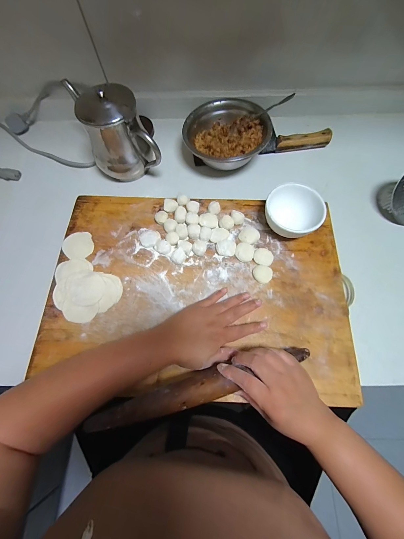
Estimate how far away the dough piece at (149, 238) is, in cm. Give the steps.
Opposite edges: (138, 238), (160, 238)
True span ≈ 4.0 cm
Span in the image = 160 − 138 = 22 px
Focal length ≈ 230 px
Distance from the camera = focal length × true span / span in the image = 230 × 4.0 / 22 = 41.8 cm
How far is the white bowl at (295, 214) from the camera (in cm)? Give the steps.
Opposite edges: (264, 210), (326, 210)
True span ≈ 10.8 cm
Span in the image = 326 − 264 = 62 px
Distance from the camera = focal length × true span / span in the image = 230 × 10.8 / 62 = 40.1 cm
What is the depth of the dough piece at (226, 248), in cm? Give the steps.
Opposite edges: (215, 247), (236, 247)
True span ≈ 3.7 cm
Span in the image = 236 − 215 = 21 px
Distance from the camera = focal length × true span / span in the image = 230 × 3.7 / 21 = 40.5 cm
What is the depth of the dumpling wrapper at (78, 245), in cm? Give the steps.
Opposite edges: (61, 245), (94, 245)
True span ≈ 5.9 cm
Span in the image = 94 − 61 = 33 px
Distance from the camera = focal length × true span / span in the image = 230 × 5.9 / 33 = 41.1 cm
